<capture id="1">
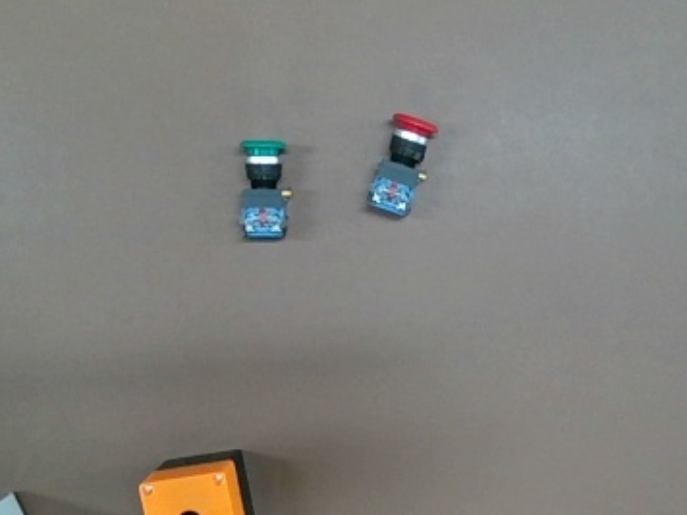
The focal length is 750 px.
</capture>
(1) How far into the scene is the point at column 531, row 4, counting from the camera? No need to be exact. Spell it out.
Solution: sixty-one centimetres
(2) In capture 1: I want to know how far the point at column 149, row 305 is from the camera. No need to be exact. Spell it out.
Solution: sixty-six centimetres
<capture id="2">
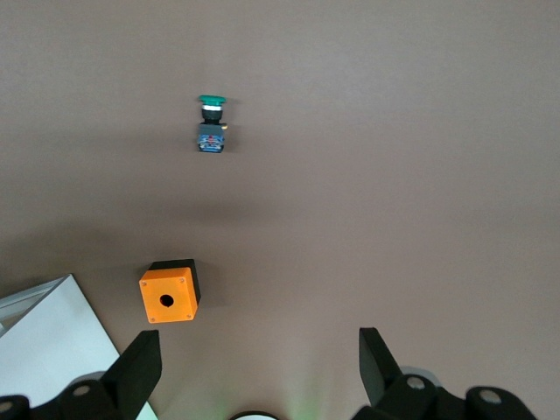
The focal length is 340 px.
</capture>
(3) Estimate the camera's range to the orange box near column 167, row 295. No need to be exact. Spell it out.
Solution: fifty-three centimetres
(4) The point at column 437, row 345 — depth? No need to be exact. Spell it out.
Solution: sixty-four centimetres
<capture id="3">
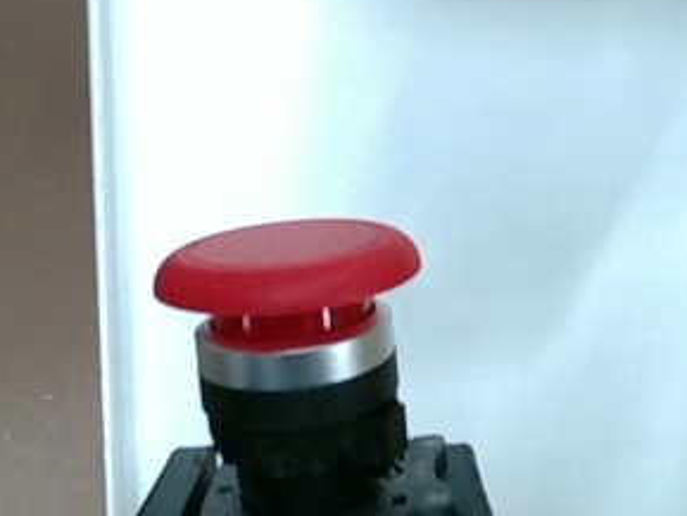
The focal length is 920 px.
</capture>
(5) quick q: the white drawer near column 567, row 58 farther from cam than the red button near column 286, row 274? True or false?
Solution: true
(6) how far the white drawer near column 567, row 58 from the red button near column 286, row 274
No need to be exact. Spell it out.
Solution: twelve centimetres
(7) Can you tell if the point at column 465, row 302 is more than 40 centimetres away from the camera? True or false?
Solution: false
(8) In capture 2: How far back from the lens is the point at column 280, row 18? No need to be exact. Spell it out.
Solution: forty-six centimetres
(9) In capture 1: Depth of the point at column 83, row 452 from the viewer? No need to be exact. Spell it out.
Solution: sixty-seven centimetres
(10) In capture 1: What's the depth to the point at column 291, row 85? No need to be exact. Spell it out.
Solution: sixty-four centimetres
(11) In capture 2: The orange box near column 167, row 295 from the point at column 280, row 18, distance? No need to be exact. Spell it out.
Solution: forty-four centimetres
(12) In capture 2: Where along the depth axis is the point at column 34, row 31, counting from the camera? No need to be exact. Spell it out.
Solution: forty-six centimetres
